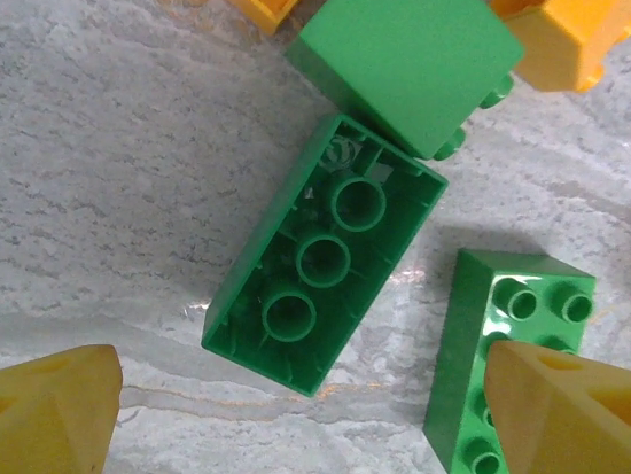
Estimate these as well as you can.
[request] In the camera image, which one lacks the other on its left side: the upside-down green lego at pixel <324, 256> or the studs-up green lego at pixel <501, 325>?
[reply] the upside-down green lego
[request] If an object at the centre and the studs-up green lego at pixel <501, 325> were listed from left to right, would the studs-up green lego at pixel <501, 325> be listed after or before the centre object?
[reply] after
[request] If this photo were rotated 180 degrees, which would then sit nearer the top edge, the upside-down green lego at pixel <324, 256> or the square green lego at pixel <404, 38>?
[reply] the upside-down green lego
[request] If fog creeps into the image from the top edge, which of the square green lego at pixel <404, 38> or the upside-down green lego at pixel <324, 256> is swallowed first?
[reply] the square green lego
